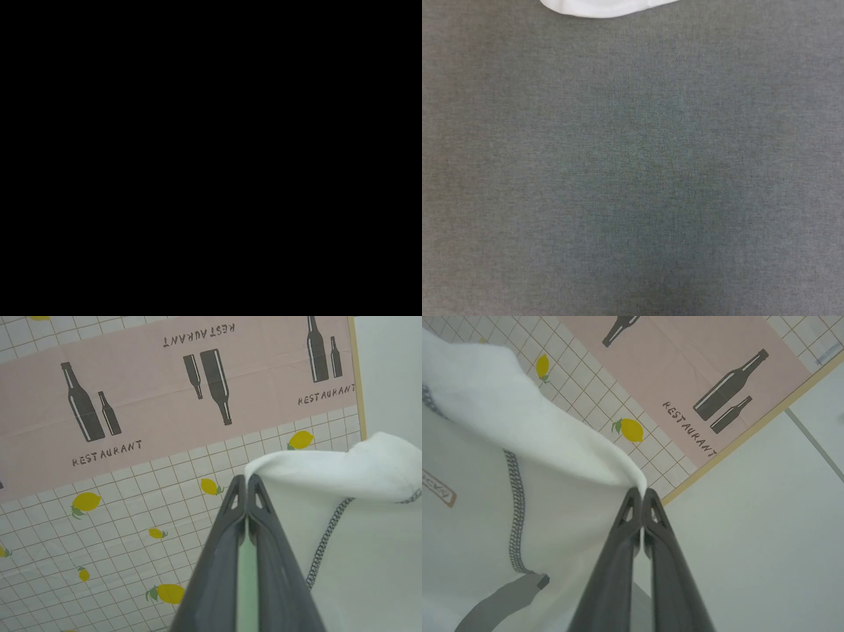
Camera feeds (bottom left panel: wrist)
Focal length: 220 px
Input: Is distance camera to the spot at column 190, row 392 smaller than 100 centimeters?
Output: yes
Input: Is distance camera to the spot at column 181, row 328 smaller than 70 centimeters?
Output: yes
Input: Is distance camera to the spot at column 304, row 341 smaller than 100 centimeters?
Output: yes
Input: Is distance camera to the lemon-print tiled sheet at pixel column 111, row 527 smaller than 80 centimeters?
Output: yes
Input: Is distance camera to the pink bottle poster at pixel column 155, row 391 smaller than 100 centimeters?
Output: yes
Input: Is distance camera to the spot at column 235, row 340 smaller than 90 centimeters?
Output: yes
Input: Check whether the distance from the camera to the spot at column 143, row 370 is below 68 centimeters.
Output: yes
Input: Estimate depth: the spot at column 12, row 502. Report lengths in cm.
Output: 58.4
